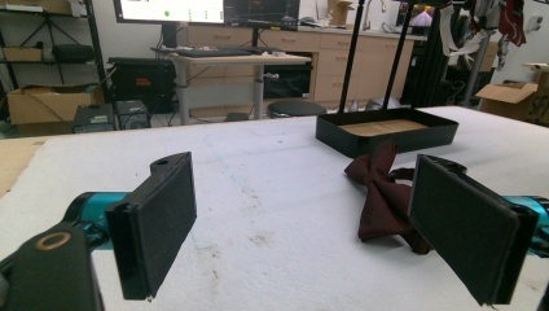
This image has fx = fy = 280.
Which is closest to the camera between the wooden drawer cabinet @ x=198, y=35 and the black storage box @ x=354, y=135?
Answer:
The black storage box.
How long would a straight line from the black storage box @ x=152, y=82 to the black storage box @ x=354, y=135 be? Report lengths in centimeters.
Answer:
Approx. 249.1 cm.
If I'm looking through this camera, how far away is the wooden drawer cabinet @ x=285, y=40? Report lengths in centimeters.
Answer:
Approx. 261.7 cm.
